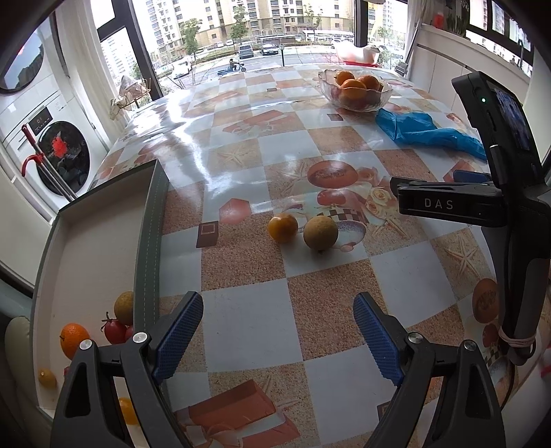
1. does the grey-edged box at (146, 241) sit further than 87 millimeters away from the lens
Yes
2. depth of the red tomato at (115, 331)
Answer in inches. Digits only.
5
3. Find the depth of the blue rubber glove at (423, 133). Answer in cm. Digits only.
21
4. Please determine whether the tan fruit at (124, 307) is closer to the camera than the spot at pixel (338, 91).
Yes
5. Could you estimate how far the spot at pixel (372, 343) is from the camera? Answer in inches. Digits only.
3
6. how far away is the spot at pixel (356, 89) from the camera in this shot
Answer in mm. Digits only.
232
